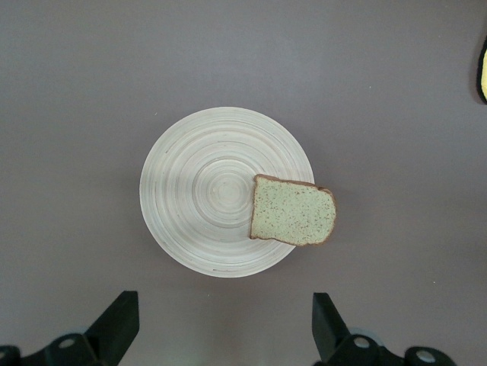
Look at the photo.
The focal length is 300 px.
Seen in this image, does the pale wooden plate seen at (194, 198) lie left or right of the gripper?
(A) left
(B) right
A
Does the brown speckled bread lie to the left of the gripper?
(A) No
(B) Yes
A
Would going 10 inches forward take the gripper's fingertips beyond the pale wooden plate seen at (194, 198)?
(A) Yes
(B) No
B
